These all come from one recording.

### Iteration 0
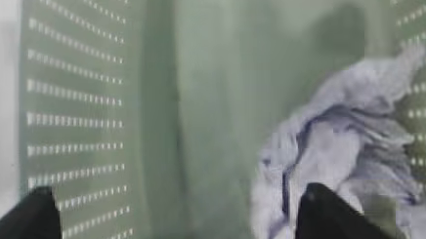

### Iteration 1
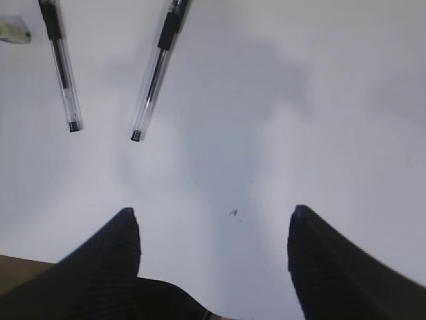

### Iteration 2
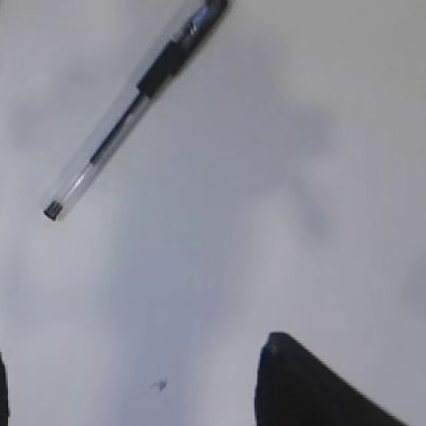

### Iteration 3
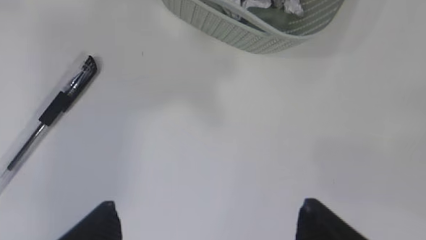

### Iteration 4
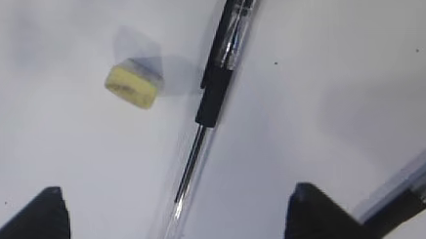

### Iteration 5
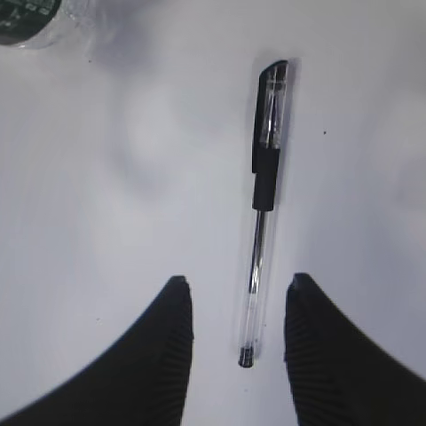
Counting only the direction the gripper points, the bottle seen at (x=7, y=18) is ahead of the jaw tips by 85mm.
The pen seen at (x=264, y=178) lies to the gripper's right.
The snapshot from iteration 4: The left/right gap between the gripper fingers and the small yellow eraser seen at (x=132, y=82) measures 16mm left.
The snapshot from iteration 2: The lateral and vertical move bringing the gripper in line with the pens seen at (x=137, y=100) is 9mm right and 18mm up.
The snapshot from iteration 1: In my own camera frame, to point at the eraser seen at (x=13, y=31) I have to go up.
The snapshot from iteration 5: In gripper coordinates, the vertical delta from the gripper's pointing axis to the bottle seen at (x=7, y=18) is 66mm up.
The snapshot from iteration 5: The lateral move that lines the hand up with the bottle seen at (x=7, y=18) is 86mm left.
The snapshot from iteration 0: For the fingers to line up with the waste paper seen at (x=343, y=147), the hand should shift 73mm right.
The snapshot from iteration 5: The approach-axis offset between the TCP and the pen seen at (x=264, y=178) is 86mm.
